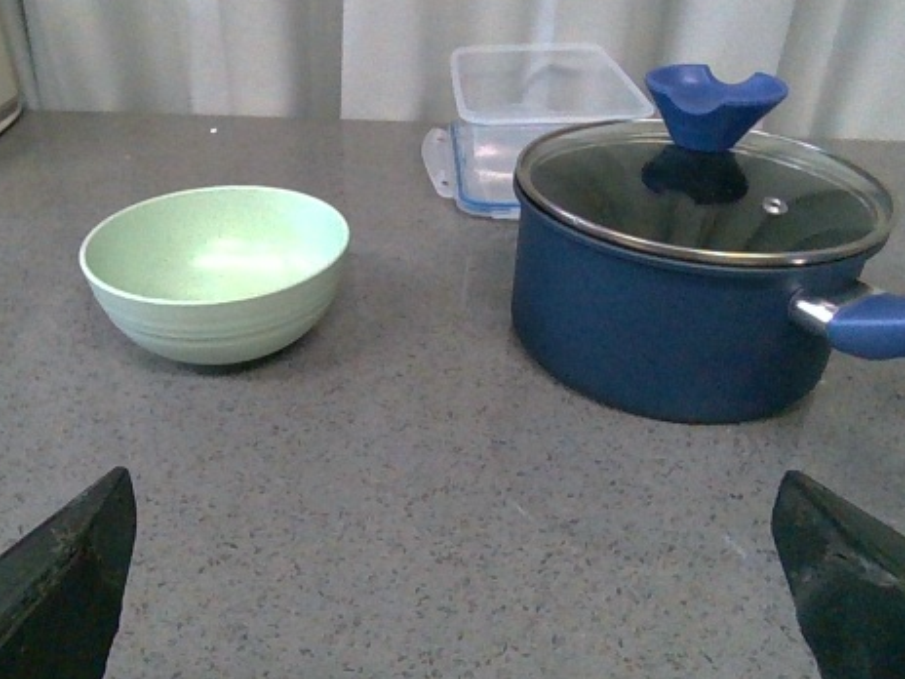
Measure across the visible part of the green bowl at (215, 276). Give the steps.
Physical size ≈ 12.0 cm
Edges: (84, 275), (338, 275)
Size in the image = 338 - 84 = 254 px
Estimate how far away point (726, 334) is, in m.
0.32
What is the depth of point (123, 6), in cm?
73.2
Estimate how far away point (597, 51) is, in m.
0.68
